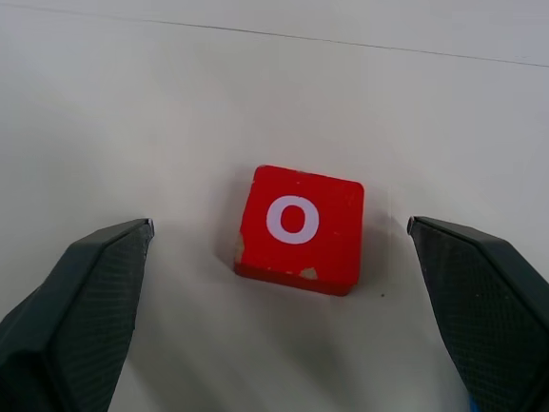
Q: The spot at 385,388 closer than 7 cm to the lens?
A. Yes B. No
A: B
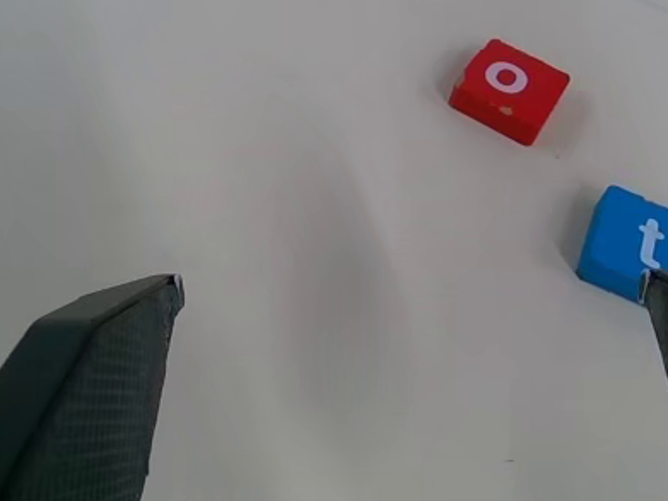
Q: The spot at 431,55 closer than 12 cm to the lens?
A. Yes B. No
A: B
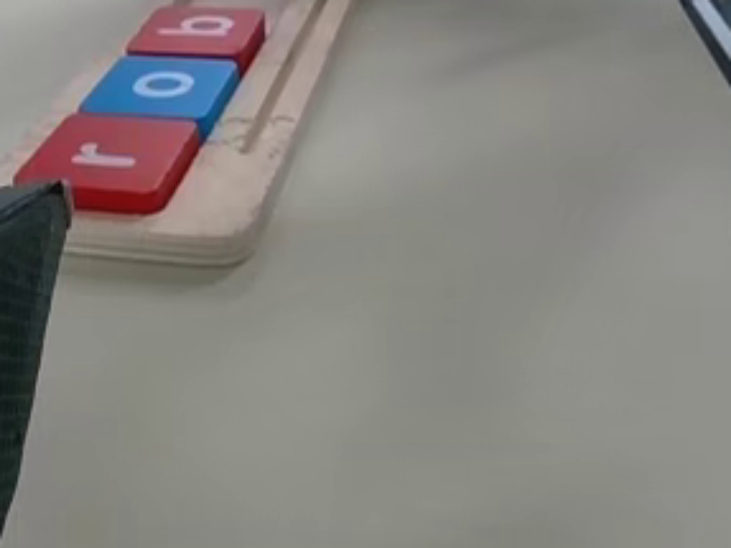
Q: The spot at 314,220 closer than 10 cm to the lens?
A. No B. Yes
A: A
